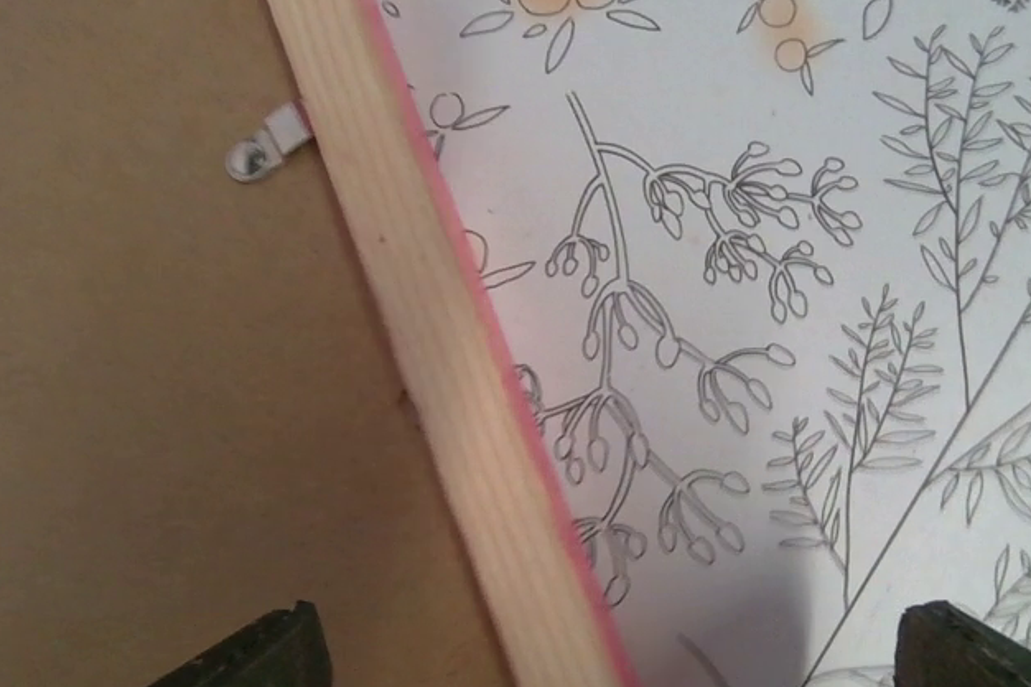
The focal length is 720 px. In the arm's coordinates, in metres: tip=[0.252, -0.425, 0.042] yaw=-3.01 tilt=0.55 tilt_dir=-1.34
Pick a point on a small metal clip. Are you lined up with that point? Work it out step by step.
Small metal clip: at (259, 154)
Where the gripper would land: (619, 603)
Offset right in the picture ≈ -0.061 m
Offset up in the picture ≈ 0.079 m
Picture right, in the arm's axes = (cos(yaw), sin(yaw)) = (cos(-3.01), sin(-3.01)) = (-0.991, -0.131)
Picture up, in the arm's axes = (-sin(yaw), cos(yaw)) = (0.131, -0.991)
Move = offset right × picture right + offset up × picture up = -0.061 × (-0.991, -0.131) + 0.079 × (0.131, -0.991) = (0.071, -0.070) m
Goal = tip + move = (0.252, -0.425) + (0.071, -0.070) = (0.323, -0.495) m
Length of the move = √(0.071² + (-0.070)²) = 0.100 m
Lined up (within 0.02 m)? 0.100 ≥ 0.02, so no
